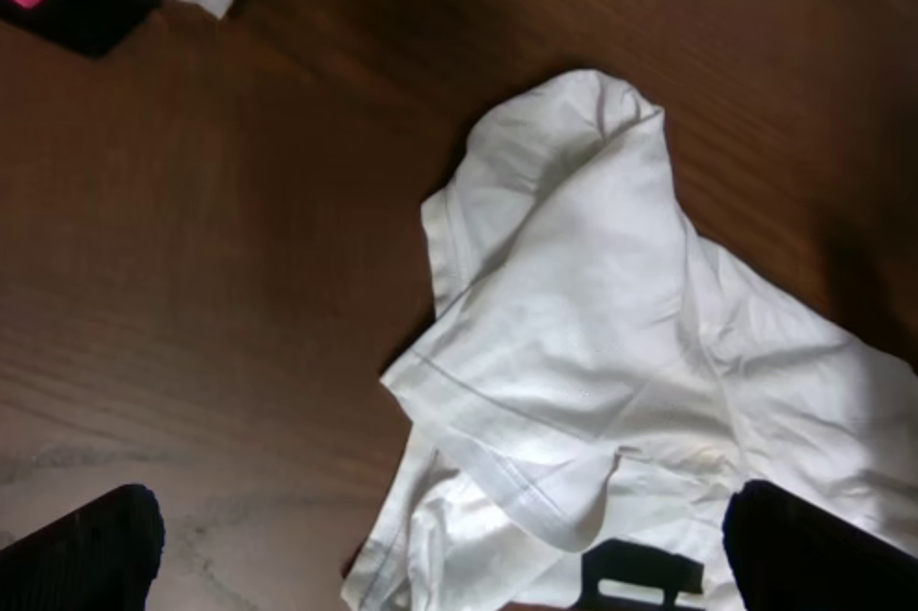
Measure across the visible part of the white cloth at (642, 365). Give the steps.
Real span ≈ 24.7 cm
Edge pixels: (633, 90), (648, 544)
Span in the image = √((648 − 633)² + (544 − 90)²) = 454 px
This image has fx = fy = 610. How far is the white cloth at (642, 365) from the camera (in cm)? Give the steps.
Distance = focal length × real span / span in the image = 610 × 24.7 / 454 = 33.2 cm
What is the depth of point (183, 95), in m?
0.27
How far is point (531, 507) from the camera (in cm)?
29.3
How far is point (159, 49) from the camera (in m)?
0.27
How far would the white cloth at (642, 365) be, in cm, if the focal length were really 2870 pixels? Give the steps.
Distance = focal length × real span / span in the image = 2870 × 24.7 / 454 = 156.1 cm
